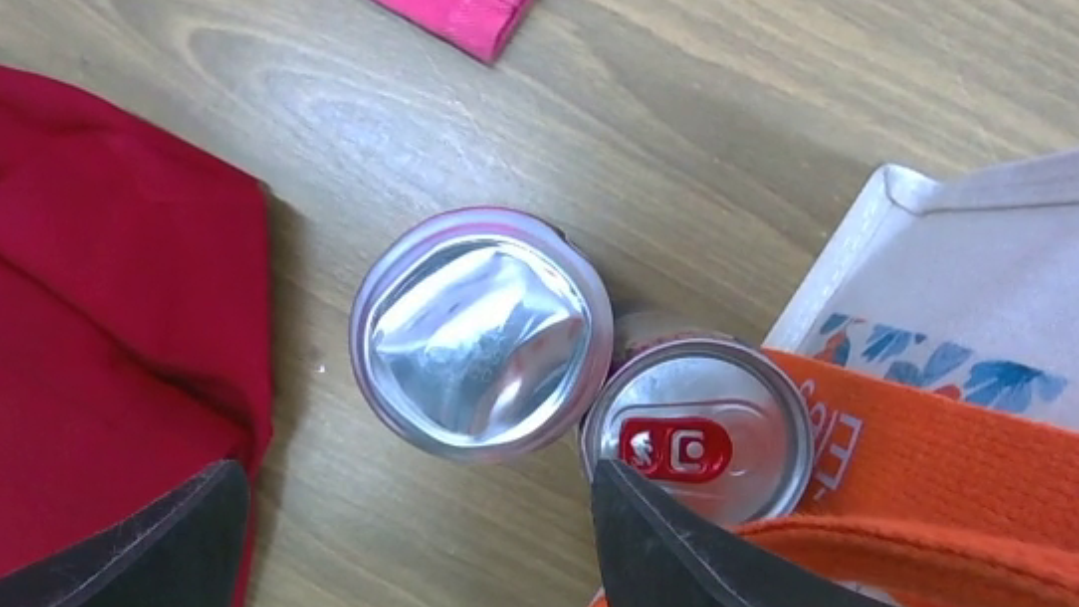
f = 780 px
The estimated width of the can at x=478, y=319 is 5.5 cm.
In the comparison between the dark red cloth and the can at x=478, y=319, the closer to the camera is the can.
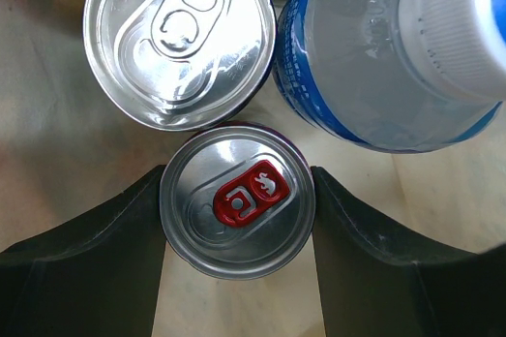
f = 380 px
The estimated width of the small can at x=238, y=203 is 5.0 cm.
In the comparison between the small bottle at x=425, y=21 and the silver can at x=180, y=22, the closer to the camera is the small bottle.
